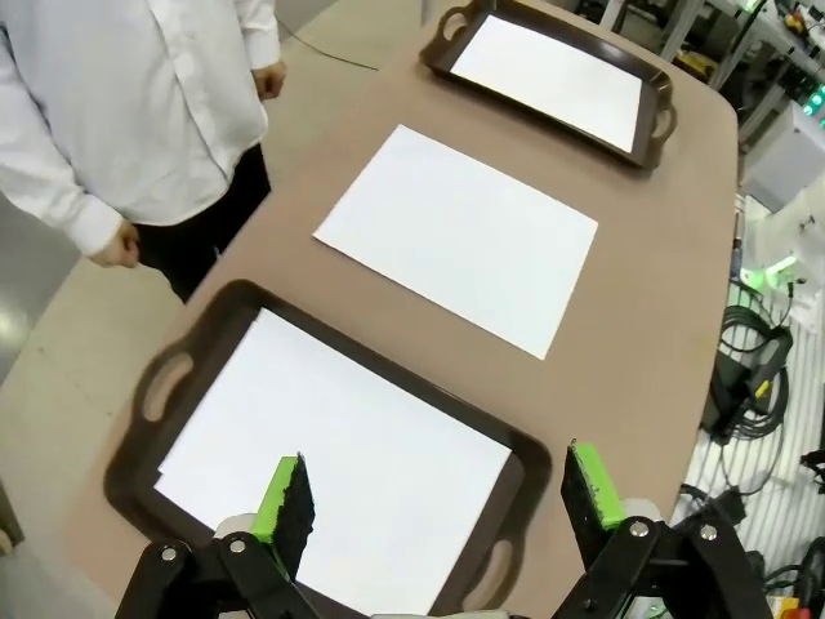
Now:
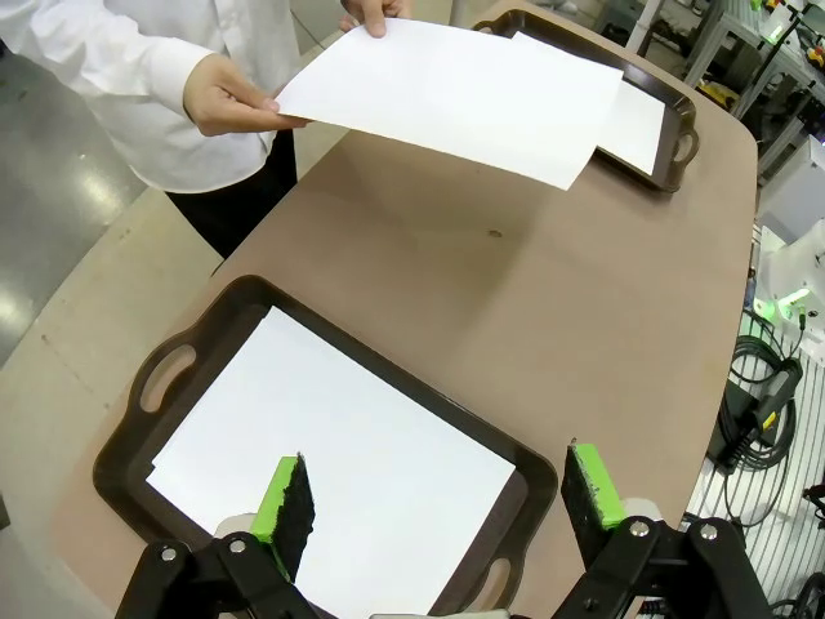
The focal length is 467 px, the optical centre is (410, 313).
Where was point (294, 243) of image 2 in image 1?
[280, 244]
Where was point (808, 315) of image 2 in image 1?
[796, 282]
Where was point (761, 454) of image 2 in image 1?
[756, 423]
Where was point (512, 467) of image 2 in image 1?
[508, 451]
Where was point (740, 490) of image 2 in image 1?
[737, 459]
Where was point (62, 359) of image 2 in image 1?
[60, 371]
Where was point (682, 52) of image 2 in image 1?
[659, 22]
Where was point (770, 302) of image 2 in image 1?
[757, 271]
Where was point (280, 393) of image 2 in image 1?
[277, 394]
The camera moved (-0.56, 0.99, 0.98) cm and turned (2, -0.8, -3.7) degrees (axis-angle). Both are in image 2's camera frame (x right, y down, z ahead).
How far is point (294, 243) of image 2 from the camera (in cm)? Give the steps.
Match in image 1: (280, 244)
Lens distortion: small
Without the rotation = (280, 244) rotated by (-2, 0.8, 3.7) degrees = (292, 253)
Shift in y = 253 − 243 = 10 px
Pixels from centre = 253 − 313 = -60 px
Depth = (focal length × move down − pixels from centre × move ahead) ÷ shift = (467 × 0.99 − (-60) × 0.98) ÷ 10 = (462.33 − (-58.8)) ÷ 10 = 521.13 ÷ 10 = 52.1 cm
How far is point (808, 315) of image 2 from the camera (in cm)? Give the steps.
Match in image 1: (796, 282)
Lens distortion: too large to triangulate
Depth by eye ≈ 67.7 cm
